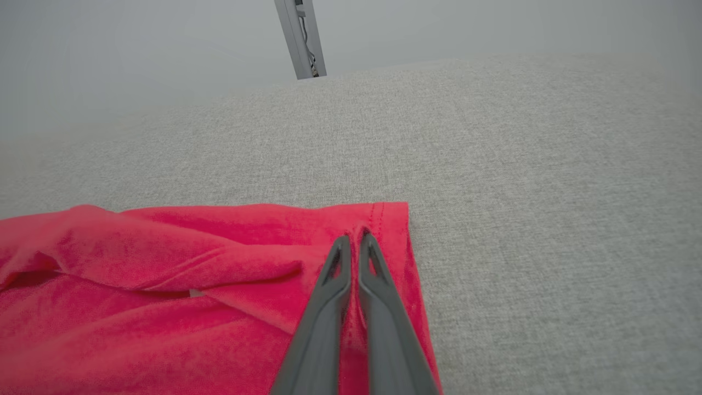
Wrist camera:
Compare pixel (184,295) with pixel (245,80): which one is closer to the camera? pixel (184,295)
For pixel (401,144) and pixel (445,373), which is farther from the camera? pixel (401,144)
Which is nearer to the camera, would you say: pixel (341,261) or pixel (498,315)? pixel (341,261)
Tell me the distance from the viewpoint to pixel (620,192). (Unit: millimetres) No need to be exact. approximately 149 mm
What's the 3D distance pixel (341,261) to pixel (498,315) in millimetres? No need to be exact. approximately 79 mm
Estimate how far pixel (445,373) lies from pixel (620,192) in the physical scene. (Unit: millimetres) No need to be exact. approximately 146 mm
